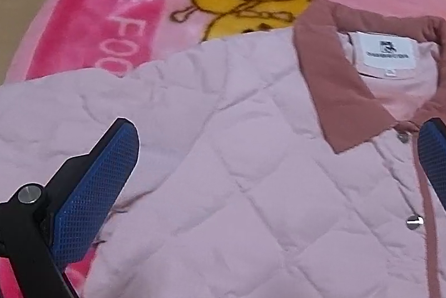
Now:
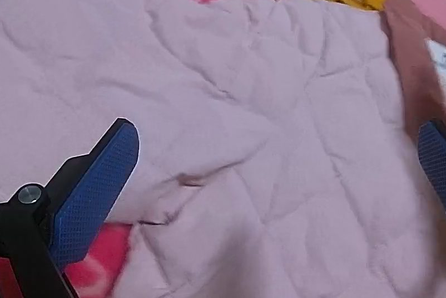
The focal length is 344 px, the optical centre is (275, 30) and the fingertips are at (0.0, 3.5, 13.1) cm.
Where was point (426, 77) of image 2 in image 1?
[340, 79]
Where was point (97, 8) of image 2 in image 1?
[46, 103]
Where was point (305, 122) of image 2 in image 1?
[206, 152]
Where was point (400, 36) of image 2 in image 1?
[308, 46]
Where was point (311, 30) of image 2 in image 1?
[213, 70]
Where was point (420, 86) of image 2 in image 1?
[334, 89]
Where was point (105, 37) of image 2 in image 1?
[53, 122]
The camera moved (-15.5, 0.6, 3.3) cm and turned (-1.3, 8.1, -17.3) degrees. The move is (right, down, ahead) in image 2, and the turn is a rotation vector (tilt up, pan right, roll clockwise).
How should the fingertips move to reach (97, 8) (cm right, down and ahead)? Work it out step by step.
In image 1: (46, 103)
Lens distortion: too large to triangulate
Estimated depth ≈ 22.1 cm
Right of the camera ≈ -12.7 cm
Down from the camera ≈ -1.5 cm
Offset = (right, down, depth) − fingertips = (-12.7, -1.5, 22.1) − (0.0, 3.5, 13.1) = (-12.7, -5.0, 9.0) cm
Is that point where the fingertips would close? no
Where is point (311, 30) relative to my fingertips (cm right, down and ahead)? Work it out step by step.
In image 1: (213, 70)
Lens distortion: small
With the camera's turn undone = (213, 70) rotated by (1.3, -8.1, 17.3) degrees = (154, 35)
Disparity in x = 154 − 311 = -157 px
Pixels from centre = 154 − 275 = -121 px
Depth = (focal length × move right − pixels from centre × move ahead) ÷ disparity = (344 × (-15.5) − (-121) × 3.3) ÷ (-157) = (-5332 − (-399.3)) ÷ (-157) = -4932.7 ÷ (-157) = 31.4 cm
Right of the camera = (x − centre x) × depth ÷ focal length = (311 − 275) × 31.4 ÷ 344 = 3.3 cm
Down from the camera = (y − centre y) × depth ÷ focal length = (30 − 30) × 31.4 ÷ 344 = 0.0 cm
Offset = (right, down, depth) − fingertips = (3.3, 0.0, 31.4) − (0.0, 3.5, 13.1) = (3.3, -3.5, 18.3) cm
Is that point where the fingertips would close? no
